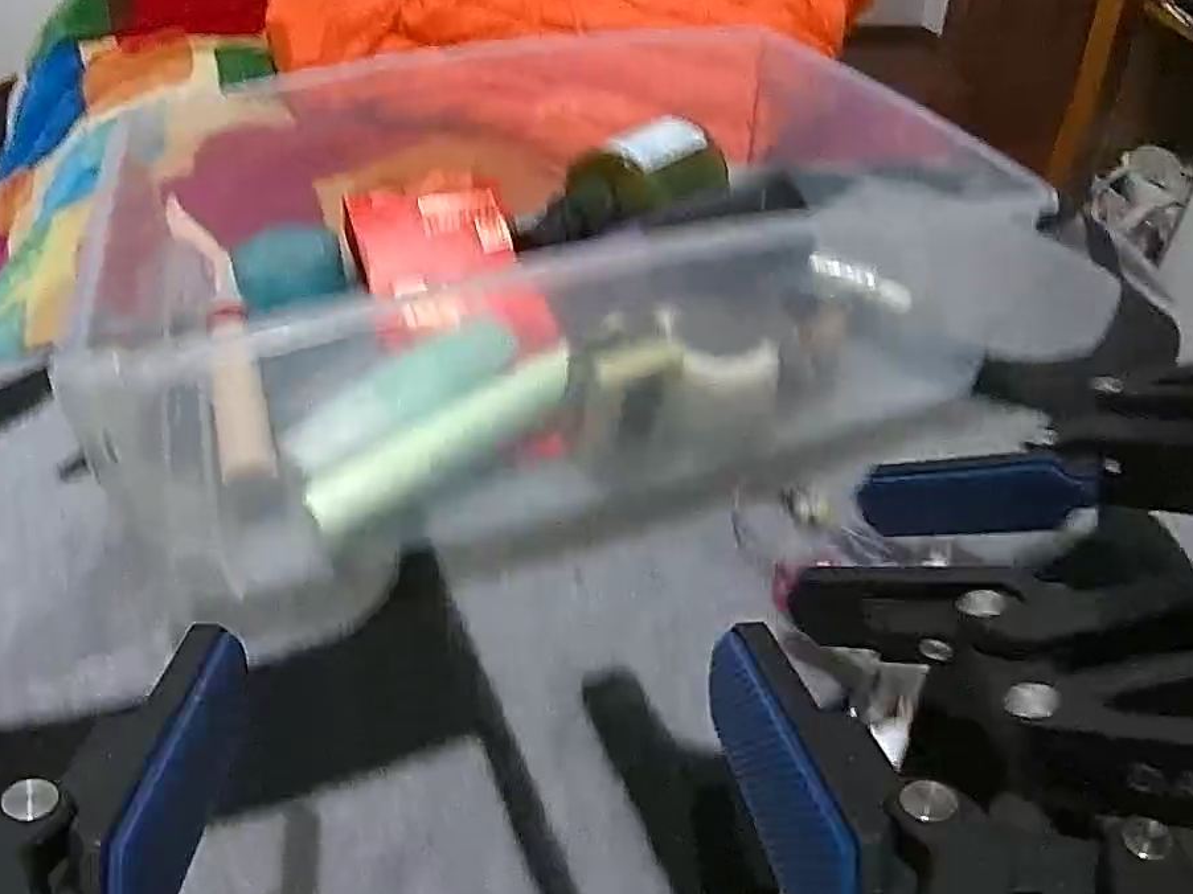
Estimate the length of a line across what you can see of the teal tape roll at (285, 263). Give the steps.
Real span ≈ 3.8 cm
Edges: (235, 281), (343, 254)
Span in pixels = √((343 - 235)² + (281 - 254)²) = 111 px
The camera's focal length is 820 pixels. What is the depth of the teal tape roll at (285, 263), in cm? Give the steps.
Distance = focal length × real span / span in pixels = 820 × 3.8 / 111 = 28.1 cm
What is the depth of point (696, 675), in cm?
16.7
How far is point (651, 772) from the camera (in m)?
0.151
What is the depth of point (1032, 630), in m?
0.105
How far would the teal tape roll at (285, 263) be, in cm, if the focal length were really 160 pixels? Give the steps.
Distance = focal length × real span / span in pixels = 160 × 3.8 / 111 = 5.5 cm
